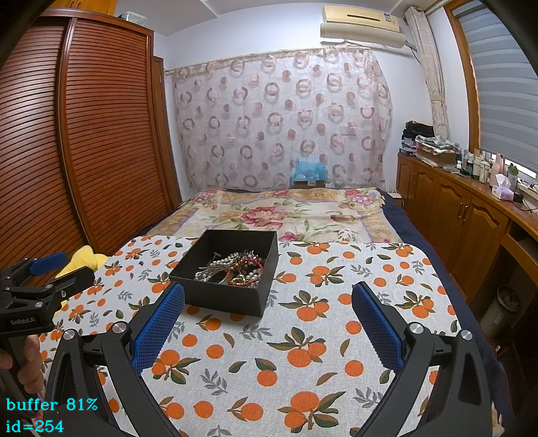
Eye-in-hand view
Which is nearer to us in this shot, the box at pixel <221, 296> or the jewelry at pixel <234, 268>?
box

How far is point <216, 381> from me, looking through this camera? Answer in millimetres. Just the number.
174

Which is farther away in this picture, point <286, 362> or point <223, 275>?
point <223, 275>

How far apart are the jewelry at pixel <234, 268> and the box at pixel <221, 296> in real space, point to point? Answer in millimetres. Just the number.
68

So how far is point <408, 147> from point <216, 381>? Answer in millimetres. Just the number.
2277

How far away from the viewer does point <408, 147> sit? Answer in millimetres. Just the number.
1624

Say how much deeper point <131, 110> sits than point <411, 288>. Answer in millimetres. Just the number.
643

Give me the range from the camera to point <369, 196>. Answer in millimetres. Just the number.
1286

